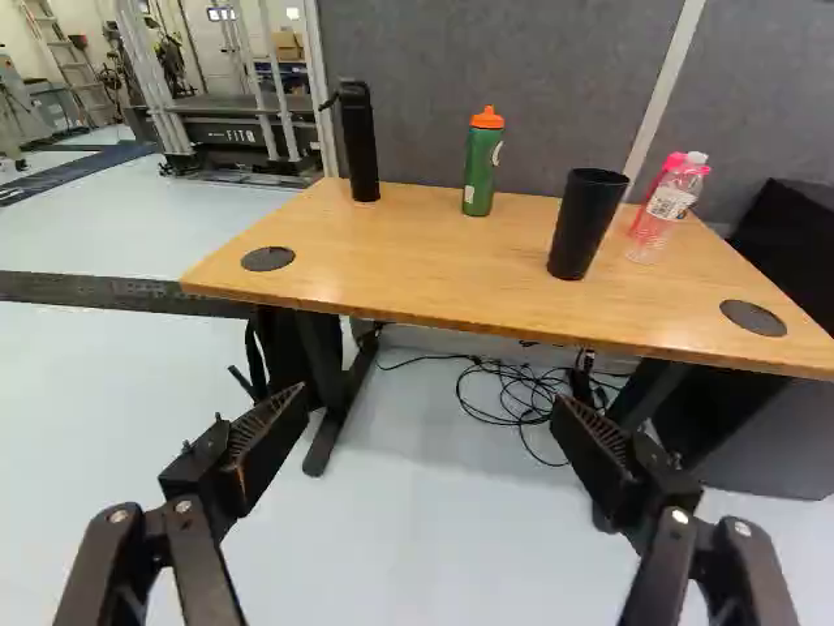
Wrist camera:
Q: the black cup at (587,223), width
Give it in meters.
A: 0.072
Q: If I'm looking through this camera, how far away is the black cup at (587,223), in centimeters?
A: 46.1
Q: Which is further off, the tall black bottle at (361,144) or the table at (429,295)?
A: tall black bottle
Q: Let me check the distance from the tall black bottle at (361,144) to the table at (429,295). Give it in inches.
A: 16.9
